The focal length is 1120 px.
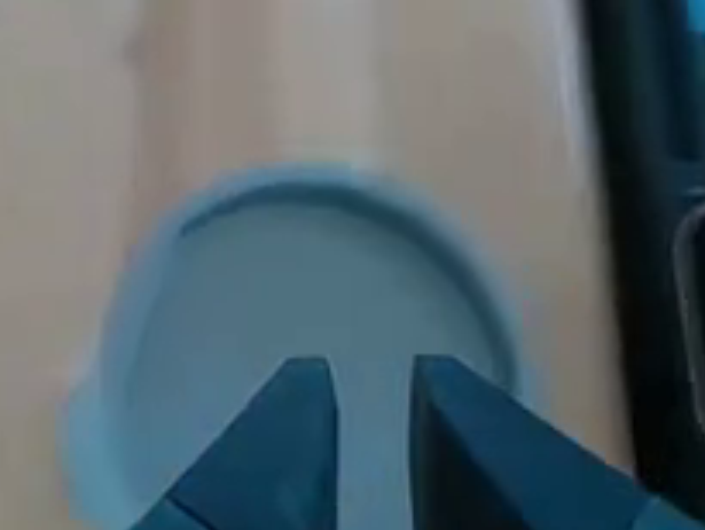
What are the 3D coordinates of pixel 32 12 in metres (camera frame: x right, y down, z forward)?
(-0.058, -0.046, 0.197)

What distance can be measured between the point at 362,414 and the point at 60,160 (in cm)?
7.0

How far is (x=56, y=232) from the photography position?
184mm

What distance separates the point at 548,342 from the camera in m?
0.215

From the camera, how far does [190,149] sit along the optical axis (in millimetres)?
199

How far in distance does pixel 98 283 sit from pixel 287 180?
0.040 metres

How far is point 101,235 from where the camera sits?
0.613 feet

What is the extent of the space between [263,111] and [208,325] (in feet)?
0.202

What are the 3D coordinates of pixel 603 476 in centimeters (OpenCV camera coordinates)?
(1.7, 1.5, 8.1)

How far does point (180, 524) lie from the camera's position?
0.070 m

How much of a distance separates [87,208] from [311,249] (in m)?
0.044

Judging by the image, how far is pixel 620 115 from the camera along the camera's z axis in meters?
0.240

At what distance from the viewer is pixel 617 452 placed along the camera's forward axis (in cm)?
21.2

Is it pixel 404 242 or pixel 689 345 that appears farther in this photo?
pixel 689 345

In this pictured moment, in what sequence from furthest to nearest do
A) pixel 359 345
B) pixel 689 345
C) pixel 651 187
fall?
pixel 651 187
pixel 689 345
pixel 359 345

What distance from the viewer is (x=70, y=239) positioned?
184 millimetres

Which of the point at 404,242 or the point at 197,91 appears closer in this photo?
the point at 404,242

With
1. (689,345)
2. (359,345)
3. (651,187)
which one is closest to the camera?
(359,345)

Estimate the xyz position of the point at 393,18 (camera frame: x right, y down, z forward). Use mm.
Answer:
(8, -51, 228)

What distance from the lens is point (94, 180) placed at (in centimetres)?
19.0

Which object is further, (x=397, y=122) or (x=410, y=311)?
(x=397, y=122)
